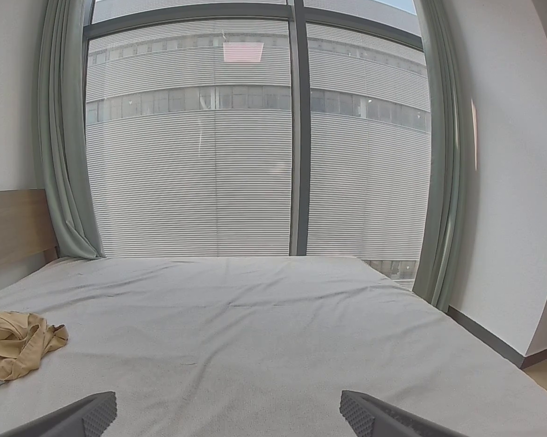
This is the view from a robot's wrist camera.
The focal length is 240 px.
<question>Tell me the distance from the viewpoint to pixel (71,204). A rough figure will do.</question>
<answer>Around 117 cm.</answer>
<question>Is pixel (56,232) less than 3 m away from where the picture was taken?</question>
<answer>Yep.</answer>
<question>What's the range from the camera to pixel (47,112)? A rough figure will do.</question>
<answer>Around 107 cm.</answer>
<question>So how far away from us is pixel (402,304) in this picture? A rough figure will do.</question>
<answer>Around 85 cm.</answer>
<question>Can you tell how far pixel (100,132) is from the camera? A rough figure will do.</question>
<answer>Around 136 cm.</answer>
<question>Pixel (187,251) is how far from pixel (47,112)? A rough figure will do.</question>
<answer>Around 130 cm.</answer>
